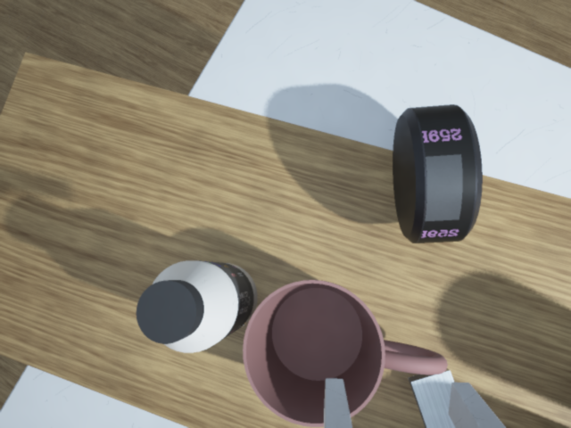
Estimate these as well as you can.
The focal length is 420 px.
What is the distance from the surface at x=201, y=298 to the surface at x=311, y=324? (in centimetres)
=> 11.2
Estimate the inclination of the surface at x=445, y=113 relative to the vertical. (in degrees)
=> 47
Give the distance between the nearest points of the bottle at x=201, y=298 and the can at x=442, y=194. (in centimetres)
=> 10.8
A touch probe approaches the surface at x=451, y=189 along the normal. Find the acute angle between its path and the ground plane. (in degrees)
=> 66
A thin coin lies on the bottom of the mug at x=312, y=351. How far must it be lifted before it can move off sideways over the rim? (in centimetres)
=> 6.8
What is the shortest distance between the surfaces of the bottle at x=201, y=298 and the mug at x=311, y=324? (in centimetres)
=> 0.9
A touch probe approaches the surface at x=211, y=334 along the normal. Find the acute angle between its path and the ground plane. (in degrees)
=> 29
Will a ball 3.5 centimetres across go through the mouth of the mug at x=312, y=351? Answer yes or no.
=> yes
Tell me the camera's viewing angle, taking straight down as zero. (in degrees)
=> 10
